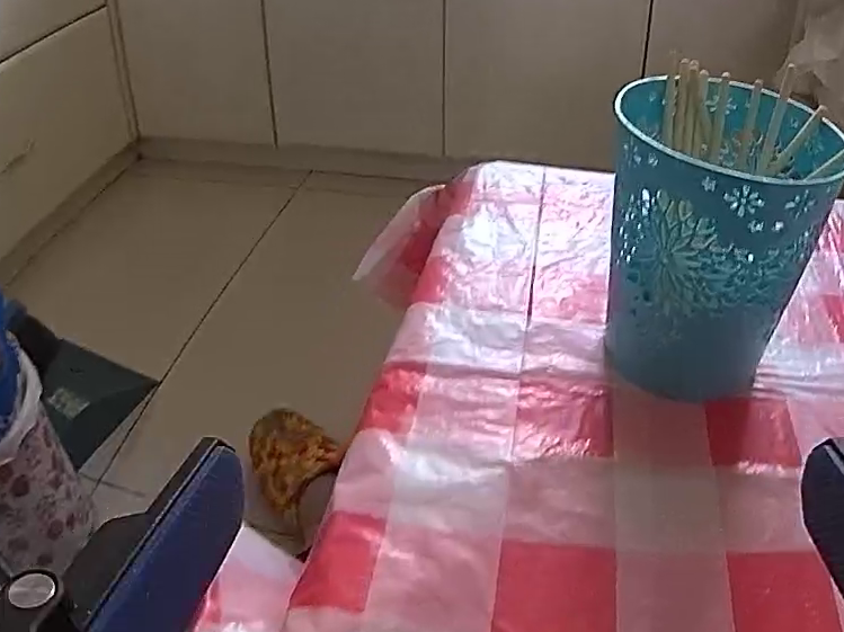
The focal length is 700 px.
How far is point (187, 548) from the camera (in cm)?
8.9
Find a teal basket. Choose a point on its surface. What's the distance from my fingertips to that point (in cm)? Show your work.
Where the fingertips would meet: pixel (517, 430), depth: about 13.1 cm
Teal basket: pixel (714, 247), depth: about 33.2 cm
Forward = object depth - fingertip depth = 33.2 - 13.1 = 20.1 cm
Right of the fingertips: about 9.7 cm
Down from the fingertips: about -3.6 cm
Total distance = sqrt(forward^2 + right^2 + down^2) = sqrt(20.1^2 + 9.7^2 + (-3.6)^2) = 22.6 cm
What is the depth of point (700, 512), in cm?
33.5
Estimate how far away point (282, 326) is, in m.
1.076
